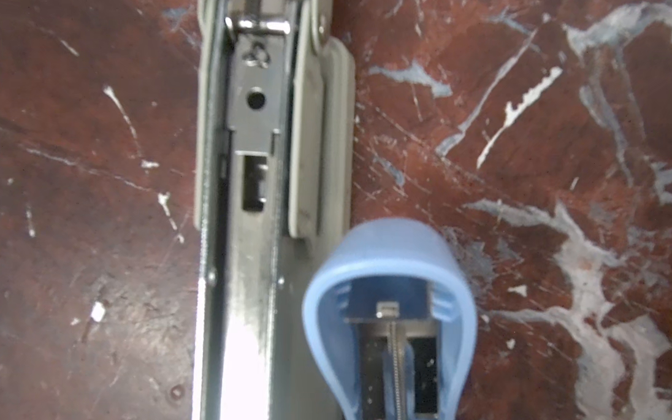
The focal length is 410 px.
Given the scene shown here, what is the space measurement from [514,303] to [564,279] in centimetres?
1.5

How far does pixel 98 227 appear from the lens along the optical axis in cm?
12.4

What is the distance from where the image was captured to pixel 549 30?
0.358ft

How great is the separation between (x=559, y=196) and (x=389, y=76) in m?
0.054

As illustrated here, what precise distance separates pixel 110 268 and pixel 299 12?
0.267ft

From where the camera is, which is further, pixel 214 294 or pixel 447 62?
pixel 447 62

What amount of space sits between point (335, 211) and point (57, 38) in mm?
87

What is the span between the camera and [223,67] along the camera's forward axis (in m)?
0.092

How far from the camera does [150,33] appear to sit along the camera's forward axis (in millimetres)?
126

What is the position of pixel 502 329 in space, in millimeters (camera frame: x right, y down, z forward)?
(45, 30, 104)

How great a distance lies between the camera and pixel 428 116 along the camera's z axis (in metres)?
0.112

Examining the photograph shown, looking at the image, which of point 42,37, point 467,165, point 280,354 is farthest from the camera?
point 42,37

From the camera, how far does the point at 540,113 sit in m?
0.107

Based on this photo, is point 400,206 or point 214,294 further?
point 400,206

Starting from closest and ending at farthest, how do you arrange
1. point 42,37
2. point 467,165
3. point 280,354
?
point 280,354 → point 467,165 → point 42,37

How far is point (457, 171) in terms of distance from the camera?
11.0 cm

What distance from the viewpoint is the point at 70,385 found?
122 millimetres

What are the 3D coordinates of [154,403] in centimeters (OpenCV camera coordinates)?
(-4.9, 5.1, 11.8)

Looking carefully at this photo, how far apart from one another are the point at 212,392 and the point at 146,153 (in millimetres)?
66

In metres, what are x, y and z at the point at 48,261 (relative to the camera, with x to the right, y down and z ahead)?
(-0.077, 0.014, 0.126)

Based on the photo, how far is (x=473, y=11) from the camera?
0.113 m

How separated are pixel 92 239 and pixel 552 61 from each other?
13.2 cm
